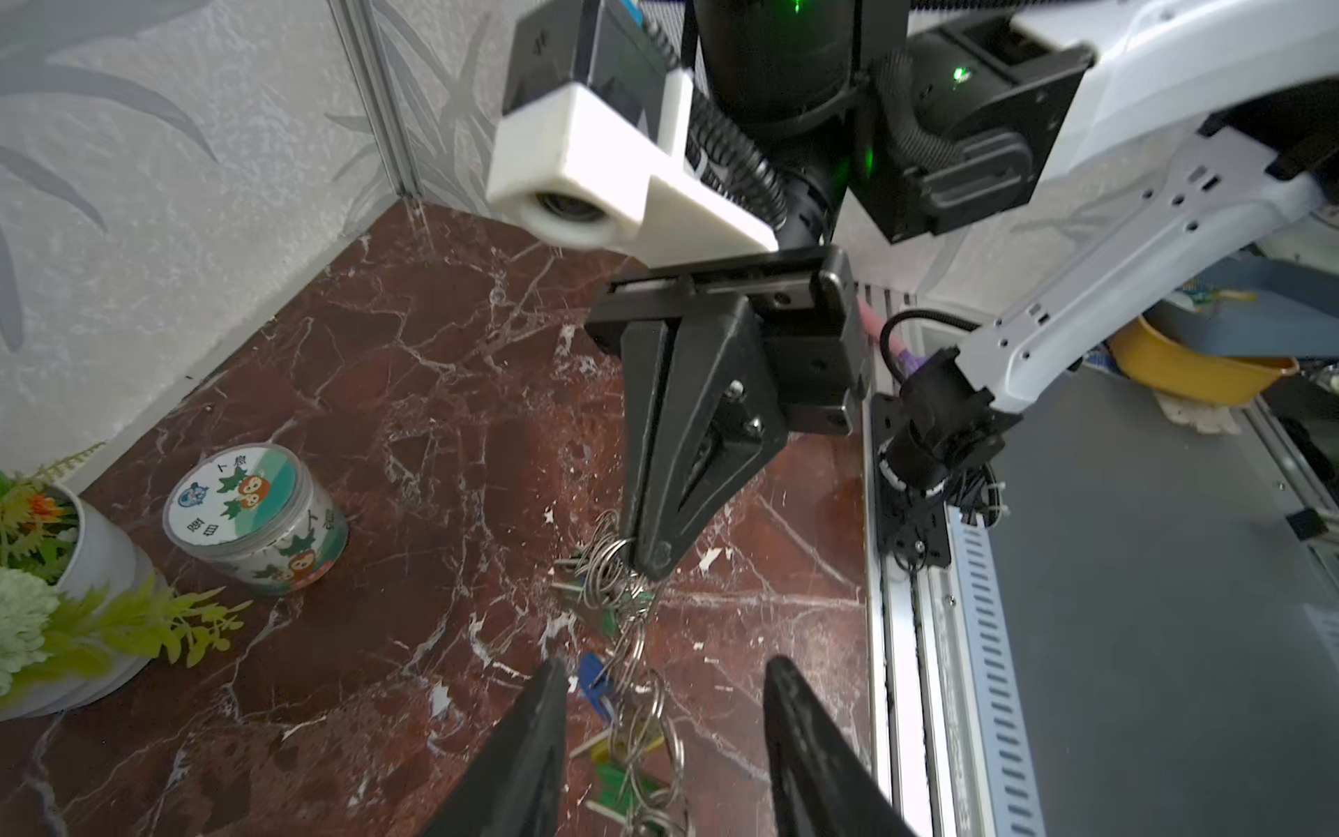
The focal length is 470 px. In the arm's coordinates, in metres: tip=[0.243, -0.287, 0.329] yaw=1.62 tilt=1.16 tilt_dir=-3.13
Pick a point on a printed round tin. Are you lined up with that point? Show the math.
Printed round tin: pixel (253, 519)
Going straight down, the gripper lands at: (623, 794)
Gap right in the picture ≈ -0.269 m
Gap up in the picture ≈ 0.141 m
Picture right, in the arm's axes = (cos(yaw), sin(yaw)) = (cos(1.62), sin(1.62)) = (-0.049, 0.999)
Picture up, in the arm's axes = (-sin(yaw), cos(yaw)) = (-0.999, -0.049)
Move = gap right * picture right + gap up * picture up = -0.269 * (-0.049, 0.999) + 0.141 * (-0.999, -0.049) = (-0.128, -0.276) m
Goal = tip + move = (0.243, -0.287) + (-0.128, -0.276) = (0.115, -0.563) m
Length of the move = sqrt((-0.128)^2 + (-0.276)^2) = 0.304 m
Lined up (within 0.02 m)? 0.304 >= 0.02, so no
